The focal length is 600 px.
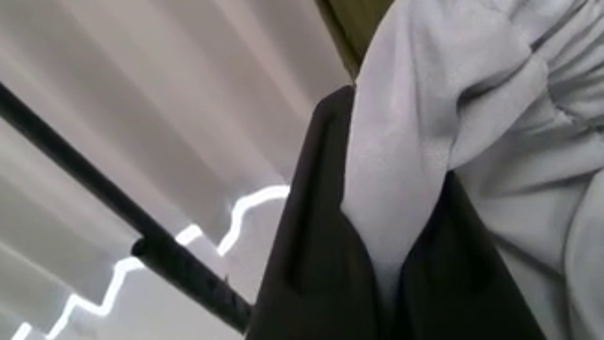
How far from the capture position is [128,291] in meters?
1.687

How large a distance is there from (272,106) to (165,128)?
0.256 m

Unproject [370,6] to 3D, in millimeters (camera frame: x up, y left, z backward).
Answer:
(167, -70, -603)

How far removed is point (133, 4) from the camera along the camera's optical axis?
1.168 m

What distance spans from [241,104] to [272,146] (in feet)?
0.533

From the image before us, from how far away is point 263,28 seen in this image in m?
1.267

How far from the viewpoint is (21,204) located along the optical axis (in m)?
1.448

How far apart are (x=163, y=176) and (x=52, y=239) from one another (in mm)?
354

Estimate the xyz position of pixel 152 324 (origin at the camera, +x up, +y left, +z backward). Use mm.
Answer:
(-394, 383, -1585)

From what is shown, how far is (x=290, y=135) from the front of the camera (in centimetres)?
149.3

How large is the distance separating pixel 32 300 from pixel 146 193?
48.9 centimetres

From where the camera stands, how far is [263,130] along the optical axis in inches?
57.94

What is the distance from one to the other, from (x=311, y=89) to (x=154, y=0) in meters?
0.413

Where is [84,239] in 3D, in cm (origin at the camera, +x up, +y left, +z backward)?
(-17.9, 56.8, -159.7)

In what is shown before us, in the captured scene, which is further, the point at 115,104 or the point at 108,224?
the point at 108,224

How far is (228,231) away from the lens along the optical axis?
5.343 ft

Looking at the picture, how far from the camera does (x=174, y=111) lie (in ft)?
4.537

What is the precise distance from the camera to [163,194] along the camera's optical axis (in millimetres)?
1463

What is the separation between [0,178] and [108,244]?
1.138 feet
